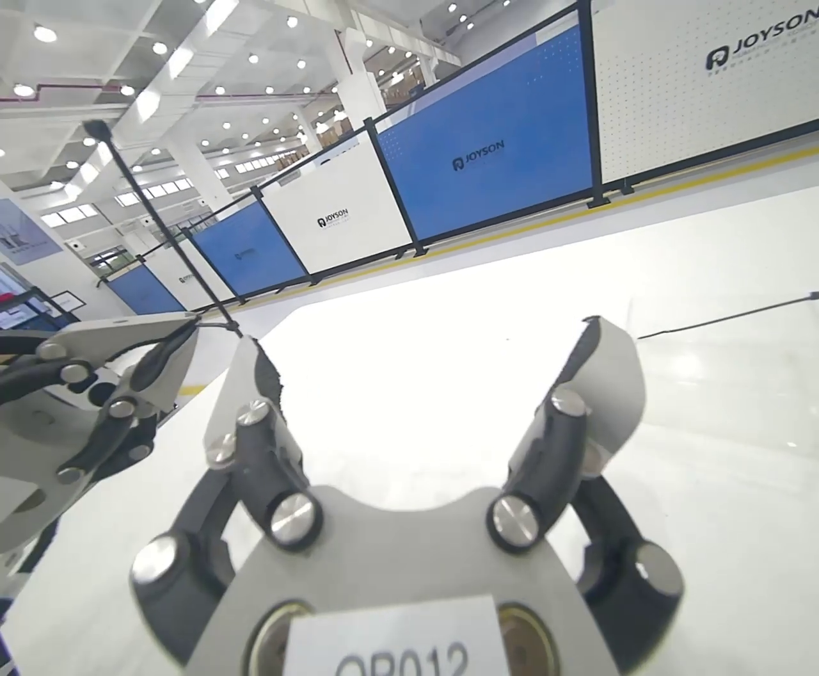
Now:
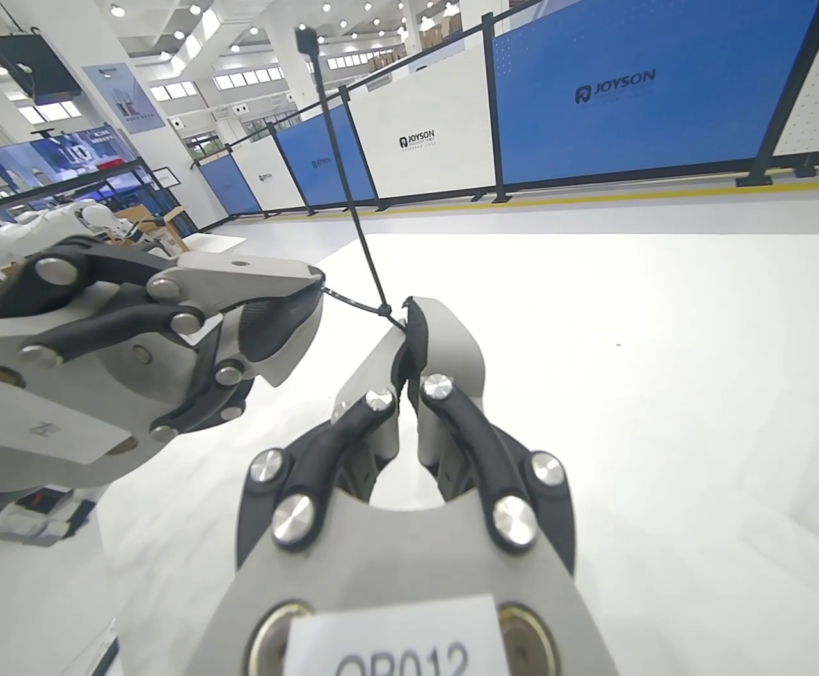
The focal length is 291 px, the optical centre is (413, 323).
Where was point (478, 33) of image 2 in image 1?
[365, 132]
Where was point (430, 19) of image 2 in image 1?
[324, 124]
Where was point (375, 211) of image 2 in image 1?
[309, 286]
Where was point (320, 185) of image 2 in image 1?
[248, 275]
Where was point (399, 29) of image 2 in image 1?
[298, 134]
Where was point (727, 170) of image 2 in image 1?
[578, 199]
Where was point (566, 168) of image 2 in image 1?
[464, 218]
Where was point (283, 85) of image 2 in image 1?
[193, 193]
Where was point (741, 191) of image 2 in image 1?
[591, 212]
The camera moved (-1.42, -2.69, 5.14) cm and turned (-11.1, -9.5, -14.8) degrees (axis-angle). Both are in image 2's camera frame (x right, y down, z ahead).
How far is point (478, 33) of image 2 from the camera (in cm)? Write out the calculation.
Same point in image 1: (365, 132)
Lens distortion: small
Corrected for the turn = (365, 132) rotated by (11.1, 9.5, 14.8) degrees = (476, 38)
Disparity in y = 38 - 33 = 5 px, too small to triangulate
Estimated depth ≈ 186.1 cm
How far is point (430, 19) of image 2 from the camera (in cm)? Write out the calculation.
Same point in image 1: (324, 124)
Lens distortion: small
Corrected for the turn = (324, 124) rotated by (11.1, 9.5, 14.8) degrees = (432, 21)
Disparity in x = 432 - 430 = 2 px, too small to triangulate
Estimated depth ≈ 459.4 cm
